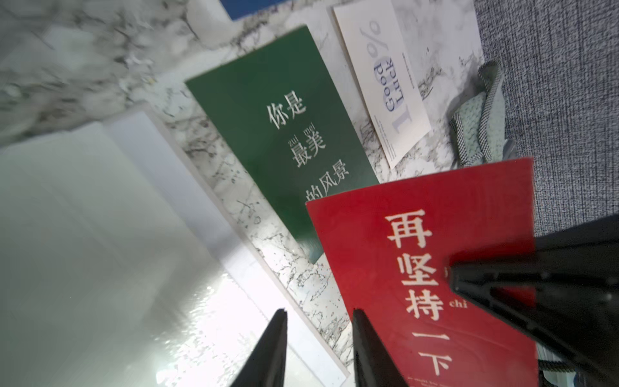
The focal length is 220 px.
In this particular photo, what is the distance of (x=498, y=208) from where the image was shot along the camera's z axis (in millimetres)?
81

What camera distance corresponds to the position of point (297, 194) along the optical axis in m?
0.16

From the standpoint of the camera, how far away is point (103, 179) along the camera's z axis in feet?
0.31

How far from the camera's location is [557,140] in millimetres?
379

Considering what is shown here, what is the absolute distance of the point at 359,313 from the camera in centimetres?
7.6

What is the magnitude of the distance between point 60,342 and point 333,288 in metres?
0.15

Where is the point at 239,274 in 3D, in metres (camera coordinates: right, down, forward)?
(-0.048, 0.045, 0.134)

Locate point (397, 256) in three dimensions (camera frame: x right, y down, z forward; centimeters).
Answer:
(4.0, 2.7, 10.7)

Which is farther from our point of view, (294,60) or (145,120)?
(294,60)

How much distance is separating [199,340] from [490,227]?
151 millimetres

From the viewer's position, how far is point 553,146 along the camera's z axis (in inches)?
15.21

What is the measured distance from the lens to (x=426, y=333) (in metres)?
0.12

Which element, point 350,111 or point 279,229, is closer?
point 279,229

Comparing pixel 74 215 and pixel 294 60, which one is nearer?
pixel 74 215

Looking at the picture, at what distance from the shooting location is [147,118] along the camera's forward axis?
10.6cm

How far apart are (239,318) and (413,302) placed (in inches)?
4.02

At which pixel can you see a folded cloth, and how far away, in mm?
(482,117), 307 mm

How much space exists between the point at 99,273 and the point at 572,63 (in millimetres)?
577
